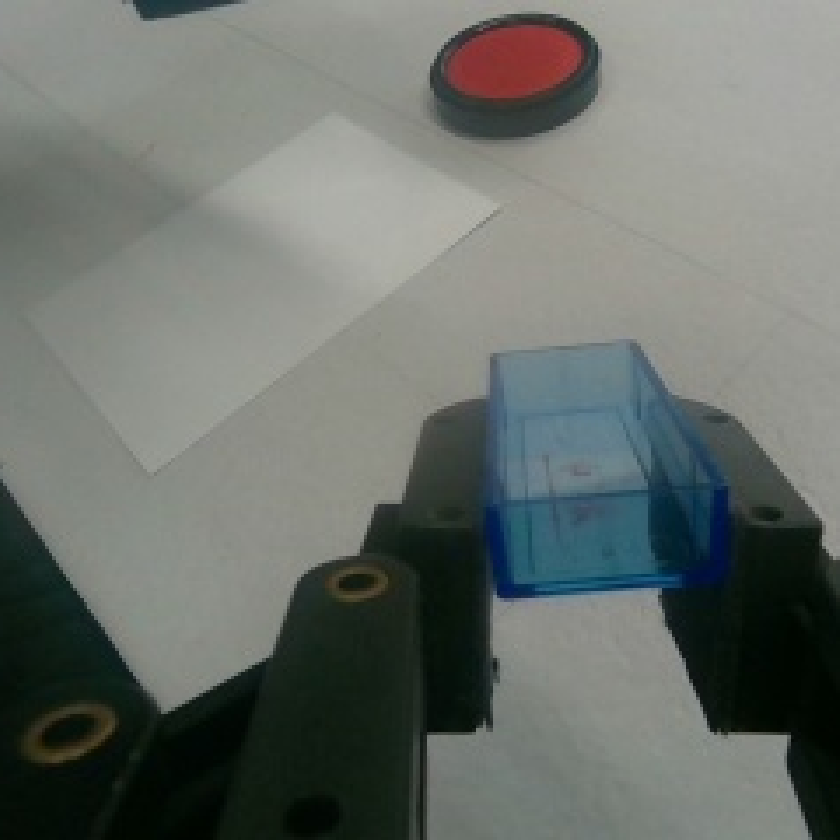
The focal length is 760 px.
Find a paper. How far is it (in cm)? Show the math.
Position in the image: (201, 313)
Opposite edges: (91, 393), (402, 155)
Size in pixels = √((402 − 91)² + (393 − 155)²) = 392 px
Physical size ≈ 14.4 cm
Depth = focal length × physical size ÷ size in pixels = 760 × 14.4 ÷ 392 = 27.9 cm
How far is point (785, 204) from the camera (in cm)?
25.5
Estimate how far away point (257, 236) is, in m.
0.285
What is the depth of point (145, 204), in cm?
30.6
